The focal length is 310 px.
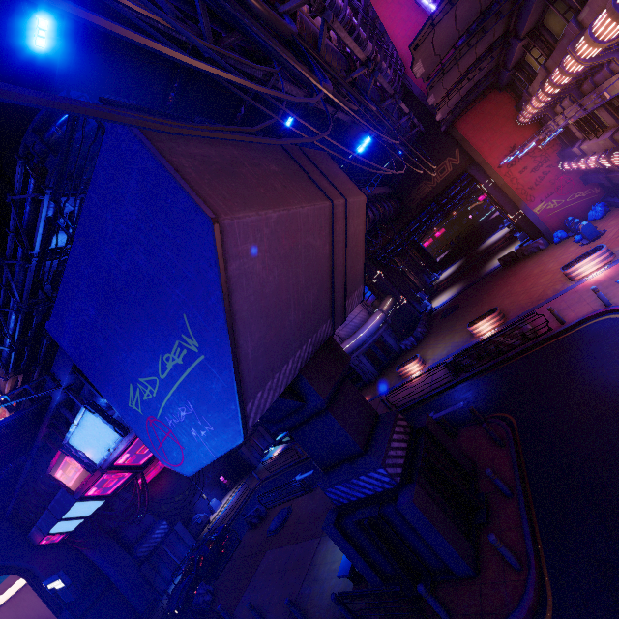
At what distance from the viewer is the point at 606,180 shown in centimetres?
1888

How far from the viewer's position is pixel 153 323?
703 centimetres

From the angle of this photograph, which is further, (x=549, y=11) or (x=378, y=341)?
(x=378, y=341)

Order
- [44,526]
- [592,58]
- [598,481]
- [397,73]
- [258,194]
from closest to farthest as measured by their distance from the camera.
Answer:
[258,194] → [598,481] → [592,58] → [44,526] → [397,73]

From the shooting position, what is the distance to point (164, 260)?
20.2 ft

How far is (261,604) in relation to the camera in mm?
14445

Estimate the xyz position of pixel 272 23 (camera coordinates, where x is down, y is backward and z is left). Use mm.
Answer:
(-4408, -4773, 574)

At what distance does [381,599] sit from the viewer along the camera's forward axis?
33.4 feet

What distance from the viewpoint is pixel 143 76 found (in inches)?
444

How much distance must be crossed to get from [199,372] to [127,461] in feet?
27.1

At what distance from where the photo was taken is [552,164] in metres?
23.5

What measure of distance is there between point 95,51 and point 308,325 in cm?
1077

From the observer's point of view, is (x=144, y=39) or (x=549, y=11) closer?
(x=144, y=39)

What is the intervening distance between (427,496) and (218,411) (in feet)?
22.3

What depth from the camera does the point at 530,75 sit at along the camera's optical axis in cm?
1845

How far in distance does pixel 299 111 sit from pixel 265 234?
17.5 meters

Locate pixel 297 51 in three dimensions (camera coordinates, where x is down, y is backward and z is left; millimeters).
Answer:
(-5947, -7141, 279)

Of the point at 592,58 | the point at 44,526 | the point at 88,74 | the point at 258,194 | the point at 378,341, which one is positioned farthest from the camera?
the point at 378,341

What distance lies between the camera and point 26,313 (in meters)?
21.6

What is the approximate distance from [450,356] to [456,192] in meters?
19.8

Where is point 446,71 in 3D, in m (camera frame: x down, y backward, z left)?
(-10.61, -13.77, -6.09)

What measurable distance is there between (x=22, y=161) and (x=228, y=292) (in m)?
16.4

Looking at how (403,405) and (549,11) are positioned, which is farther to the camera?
(403,405)
